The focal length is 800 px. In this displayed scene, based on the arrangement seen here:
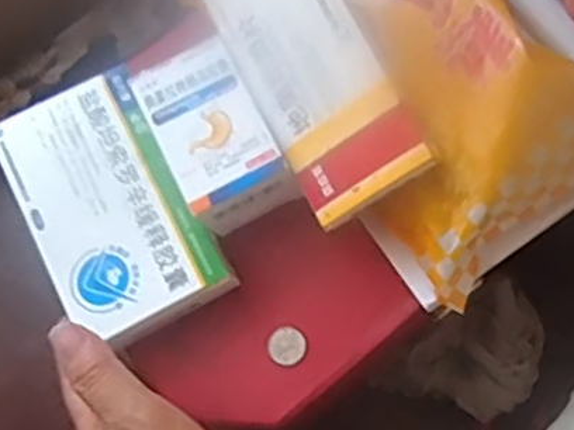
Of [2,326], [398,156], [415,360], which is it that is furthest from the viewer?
[2,326]

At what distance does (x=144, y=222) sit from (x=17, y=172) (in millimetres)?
71

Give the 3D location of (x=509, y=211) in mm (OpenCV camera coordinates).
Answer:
(109, -2, 382)

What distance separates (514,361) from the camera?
0.48 metres

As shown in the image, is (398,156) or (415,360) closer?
(398,156)

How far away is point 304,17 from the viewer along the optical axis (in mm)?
387

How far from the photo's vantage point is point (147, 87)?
0.41m

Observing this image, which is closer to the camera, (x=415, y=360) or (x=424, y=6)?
(x=424, y=6)

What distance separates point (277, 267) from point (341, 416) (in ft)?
0.88

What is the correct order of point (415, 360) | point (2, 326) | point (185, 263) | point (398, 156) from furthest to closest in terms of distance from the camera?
point (2, 326) > point (415, 360) > point (185, 263) > point (398, 156)

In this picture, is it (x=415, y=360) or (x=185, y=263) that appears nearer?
(x=185, y=263)

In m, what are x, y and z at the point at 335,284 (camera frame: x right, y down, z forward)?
(0.027, 0.036, 0.421)

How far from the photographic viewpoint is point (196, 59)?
0.41m

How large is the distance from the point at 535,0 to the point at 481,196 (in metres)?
0.12

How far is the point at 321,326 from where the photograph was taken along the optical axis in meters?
0.42

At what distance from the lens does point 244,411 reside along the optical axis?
411mm

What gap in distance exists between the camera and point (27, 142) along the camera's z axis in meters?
0.43

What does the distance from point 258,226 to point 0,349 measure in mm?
263

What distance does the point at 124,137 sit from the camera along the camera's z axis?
42.6 cm

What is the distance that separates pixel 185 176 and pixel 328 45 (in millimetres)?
93

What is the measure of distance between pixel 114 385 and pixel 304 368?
0.10m

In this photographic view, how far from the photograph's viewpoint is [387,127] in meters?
0.37

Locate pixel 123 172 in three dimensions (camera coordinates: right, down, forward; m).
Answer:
(-0.080, -0.022, 0.421)
